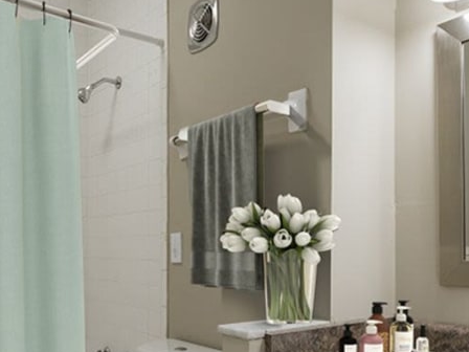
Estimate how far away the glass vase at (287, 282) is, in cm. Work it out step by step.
Endpoints: (291, 250), (291, 323)
Real size ≈ 20.3 cm
Size in pixels = 323 - 250 = 73 px
Focal length ≈ 500 px
Distance = focal length × real size / size in pixels = 500 × 20.3 / 73 = 139.0 cm
